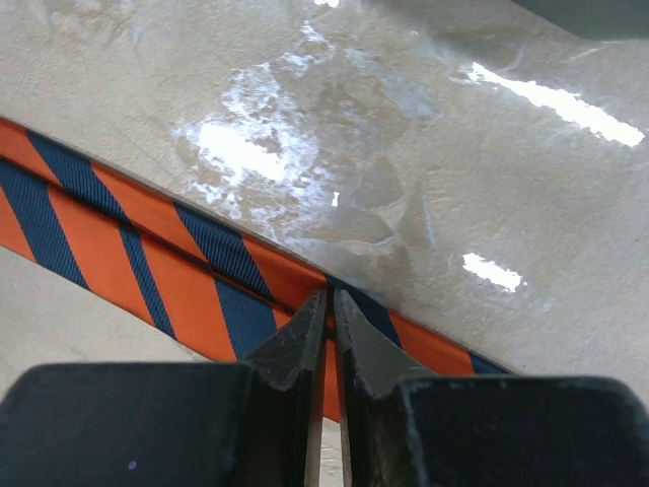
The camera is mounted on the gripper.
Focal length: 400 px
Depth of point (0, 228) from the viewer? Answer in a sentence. The distance from the camera to point (0, 228) is 161 millimeters.
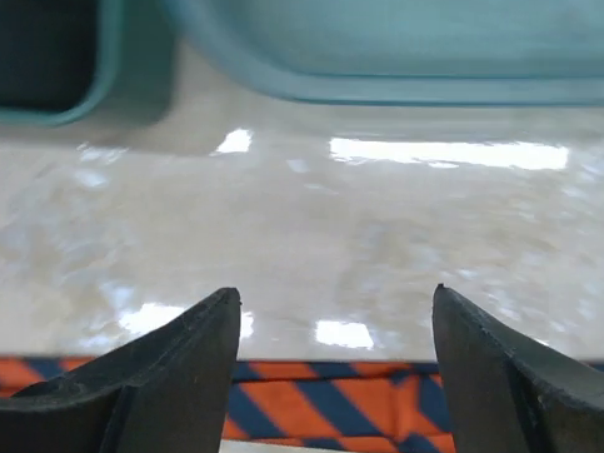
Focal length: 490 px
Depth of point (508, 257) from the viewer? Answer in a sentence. The distance from the camera to point (508, 257) is 268 millimeters.
